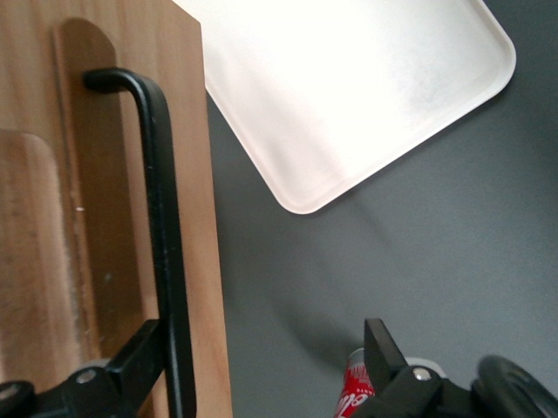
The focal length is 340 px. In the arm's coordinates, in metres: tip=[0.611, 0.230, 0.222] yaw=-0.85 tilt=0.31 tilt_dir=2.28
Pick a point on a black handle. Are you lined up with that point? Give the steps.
Black handle: at (161, 218)
Spot straight below the gripper: (337, 231)
Error right in the picture ~ -0.030 m
Error up in the picture ~ 0.053 m
Picture right, in the arm's axes = (cos(yaw), sin(yaw)) = (cos(-0.85), sin(-0.85)) = (0.660, -0.751)
Picture up, in the arm's axes = (-sin(yaw), cos(yaw)) = (0.751, 0.660)
Move = error right * picture right + error up * picture up = -0.030 * (0.660, -0.751) + 0.053 * (0.751, 0.660) = (0.020, 0.058) m
Goal = tip + move = (0.611, 0.230) + (0.020, 0.058) = (0.631, 0.288) m
Length of the move = sqrt(0.020**2 + 0.058**2) = 0.061 m
Lined up (within 0.02 m)? 0.061 >= 0.02, so no
